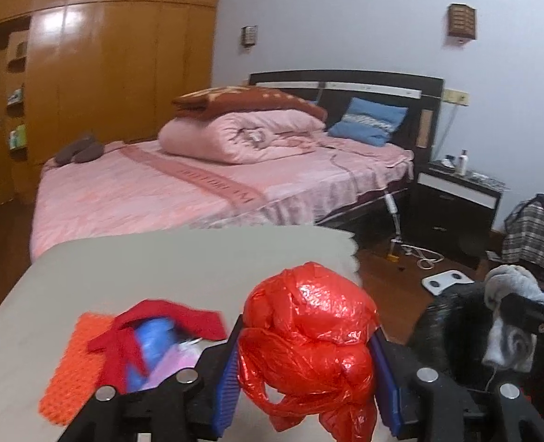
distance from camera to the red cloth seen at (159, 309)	10 inches.
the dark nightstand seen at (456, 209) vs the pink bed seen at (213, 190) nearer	The pink bed.
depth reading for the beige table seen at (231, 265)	16 inches.
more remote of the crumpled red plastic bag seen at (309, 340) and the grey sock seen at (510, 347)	The grey sock.
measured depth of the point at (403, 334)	36 inches.
